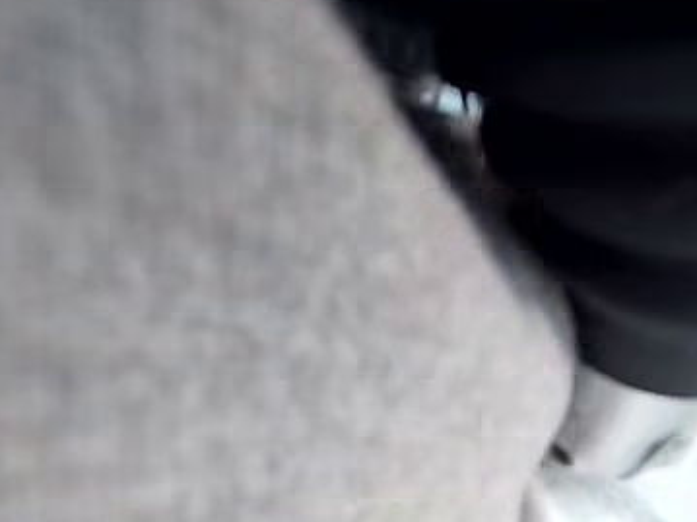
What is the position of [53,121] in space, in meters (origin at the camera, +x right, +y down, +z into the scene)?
(-0.027, -0.012, 0.058)

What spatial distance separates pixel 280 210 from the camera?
75 millimetres

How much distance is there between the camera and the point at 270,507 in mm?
70

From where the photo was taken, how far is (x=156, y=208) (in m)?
0.064

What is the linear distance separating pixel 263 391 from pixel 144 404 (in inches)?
0.59

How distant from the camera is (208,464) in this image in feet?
0.215

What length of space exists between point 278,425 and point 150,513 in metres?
0.019

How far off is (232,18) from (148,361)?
3.7 cm

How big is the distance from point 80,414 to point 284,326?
1.03 inches

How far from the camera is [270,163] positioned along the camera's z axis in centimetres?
7.4

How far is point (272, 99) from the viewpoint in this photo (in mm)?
74

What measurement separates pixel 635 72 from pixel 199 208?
0.046m

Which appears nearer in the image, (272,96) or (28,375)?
(28,375)

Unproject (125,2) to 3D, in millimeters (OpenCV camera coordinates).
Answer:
(-21, -24, 62)

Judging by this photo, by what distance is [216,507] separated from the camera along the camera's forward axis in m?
0.065

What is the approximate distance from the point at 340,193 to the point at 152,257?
2.1cm

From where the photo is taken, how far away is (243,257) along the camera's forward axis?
71 millimetres

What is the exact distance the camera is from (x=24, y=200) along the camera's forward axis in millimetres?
56

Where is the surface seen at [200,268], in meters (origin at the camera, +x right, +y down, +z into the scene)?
(-0.017, 0.001, 0.067)

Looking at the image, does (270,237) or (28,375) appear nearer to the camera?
(28,375)
